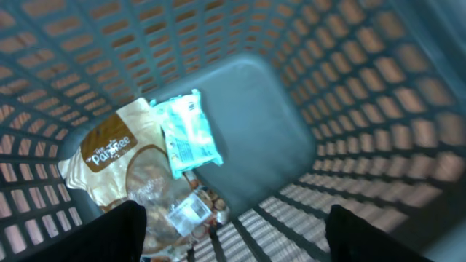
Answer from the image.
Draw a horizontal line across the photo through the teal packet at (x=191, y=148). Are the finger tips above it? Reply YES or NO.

NO

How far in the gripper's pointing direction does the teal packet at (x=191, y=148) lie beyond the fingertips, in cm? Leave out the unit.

22.6

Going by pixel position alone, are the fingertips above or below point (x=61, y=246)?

above

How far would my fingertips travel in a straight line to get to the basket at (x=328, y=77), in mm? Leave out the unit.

264

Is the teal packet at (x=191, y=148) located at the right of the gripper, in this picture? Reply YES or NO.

NO

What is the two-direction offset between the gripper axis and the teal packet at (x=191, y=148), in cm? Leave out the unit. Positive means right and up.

(-6.0, -10.1)

